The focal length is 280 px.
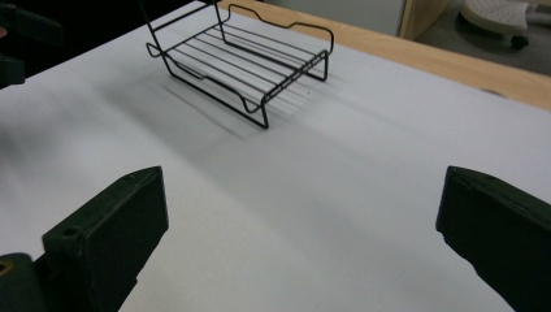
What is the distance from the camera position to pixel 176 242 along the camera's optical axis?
0.762ft

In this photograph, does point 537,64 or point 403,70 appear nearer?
point 403,70

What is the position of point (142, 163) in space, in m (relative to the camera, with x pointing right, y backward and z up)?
(-0.139, -0.296, -0.007)

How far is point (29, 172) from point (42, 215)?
2.88 inches

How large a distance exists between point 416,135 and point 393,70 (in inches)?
4.60

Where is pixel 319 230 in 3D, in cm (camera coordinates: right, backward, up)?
(3.6, -22.6, -5.9)

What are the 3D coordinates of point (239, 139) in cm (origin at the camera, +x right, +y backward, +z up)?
(-3.7, -30.4, 1.8)

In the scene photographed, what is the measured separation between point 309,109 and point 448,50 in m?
1.46

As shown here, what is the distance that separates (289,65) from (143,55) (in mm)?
248

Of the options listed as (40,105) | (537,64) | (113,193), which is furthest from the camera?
(537,64)

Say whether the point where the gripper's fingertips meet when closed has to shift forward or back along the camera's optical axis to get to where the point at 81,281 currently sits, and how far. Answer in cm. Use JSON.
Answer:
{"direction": "back", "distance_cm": 5.5}

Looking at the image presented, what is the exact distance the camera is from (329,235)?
22.2 cm

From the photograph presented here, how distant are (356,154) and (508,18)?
5.338 ft

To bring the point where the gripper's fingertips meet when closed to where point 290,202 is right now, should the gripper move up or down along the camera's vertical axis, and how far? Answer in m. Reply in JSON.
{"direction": "down", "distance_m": 0.031}

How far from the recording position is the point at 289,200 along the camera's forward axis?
24.7cm

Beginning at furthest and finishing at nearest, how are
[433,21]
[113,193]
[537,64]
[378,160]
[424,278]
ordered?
1. [433,21]
2. [537,64]
3. [378,160]
4. [424,278]
5. [113,193]

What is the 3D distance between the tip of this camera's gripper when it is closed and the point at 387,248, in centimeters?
13.8

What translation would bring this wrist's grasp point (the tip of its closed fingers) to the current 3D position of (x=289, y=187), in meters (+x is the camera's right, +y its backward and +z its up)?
(0.004, -0.144, -0.020)

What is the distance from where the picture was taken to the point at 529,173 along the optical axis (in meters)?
0.24

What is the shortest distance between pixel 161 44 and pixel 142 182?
0.47 m

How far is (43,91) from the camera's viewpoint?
0.41 metres

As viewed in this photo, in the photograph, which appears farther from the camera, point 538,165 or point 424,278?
point 538,165

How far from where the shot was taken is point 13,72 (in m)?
0.25

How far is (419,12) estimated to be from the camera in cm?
137.0

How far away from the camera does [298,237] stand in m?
0.22

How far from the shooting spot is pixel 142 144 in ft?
1.03

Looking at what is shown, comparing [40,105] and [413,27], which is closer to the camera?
[40,105]
